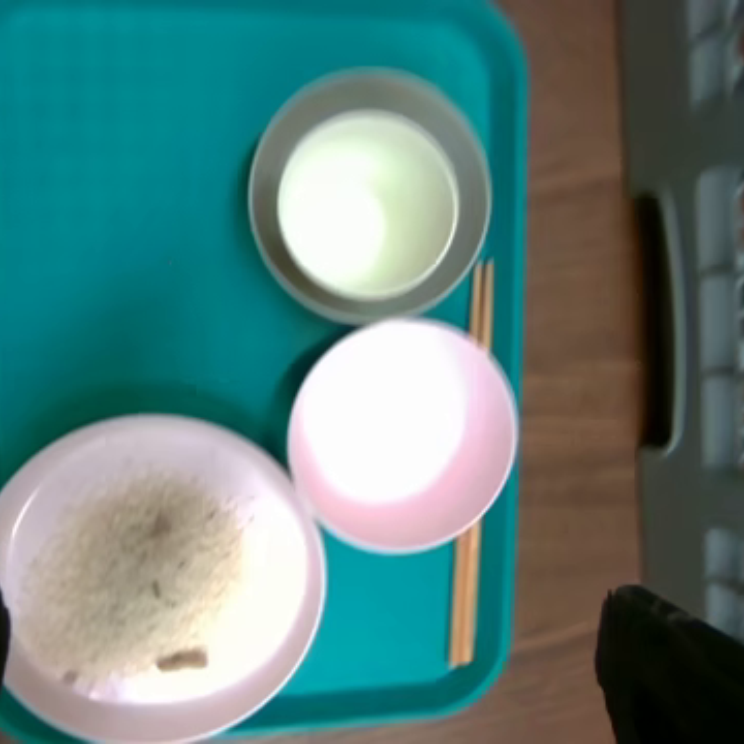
I need the bowl at pixel (401,441) at the teal tray at pixel (127,317). Do I move it left or right in the picture?
Left.

relative to the bowl at pixel (401,441), is the teal tray at pixel (127,317) down or up in the photo
Up.

Does the width of the bowl at pixel (401,441) fall short of 230mm?
Yes.

